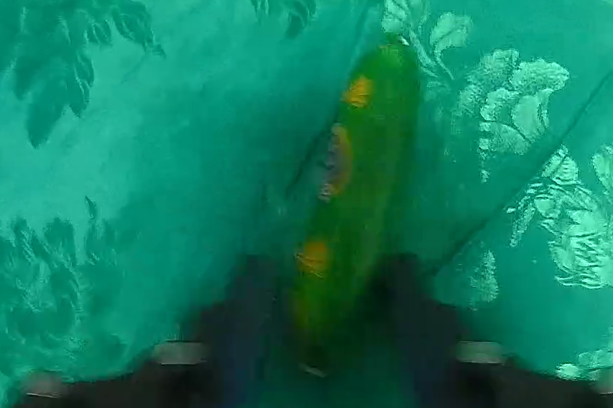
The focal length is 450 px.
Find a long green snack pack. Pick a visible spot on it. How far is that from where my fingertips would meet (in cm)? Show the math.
Where the fingertips would meet: pixel (325, 277), depth: about 12.9 cm
Long green snack pack: pixel (365, 137), depth: about 11.8 cm
Forward = object depth - fingertip depth = 11.8 - 12.9 = -1.1 cm
Right of the fingertips: about 1.0 cm
Down from the fingertips: about -4.1 cm
Straight-line distance = sqrt(forward^2 + right^2 + down^2) = sqrt((-1.1)^2 + 1.0^2 + (-4.1)^2) = 4.4 cm
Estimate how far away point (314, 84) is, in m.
0.150
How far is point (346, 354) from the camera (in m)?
0.121
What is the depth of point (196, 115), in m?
0.154
